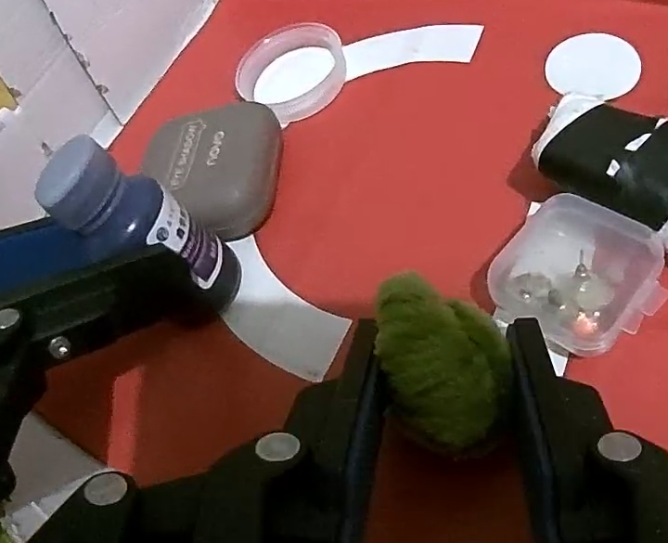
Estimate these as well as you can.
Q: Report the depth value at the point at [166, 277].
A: It's 13.6 centimeters away.
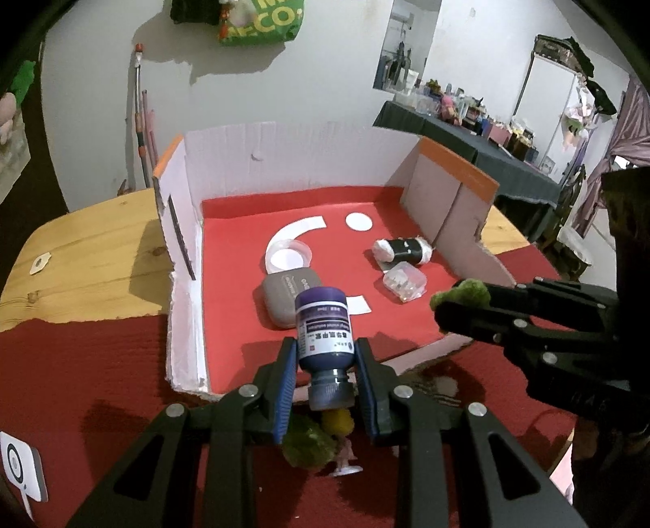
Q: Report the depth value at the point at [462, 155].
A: It's 74.5 centimeters away.
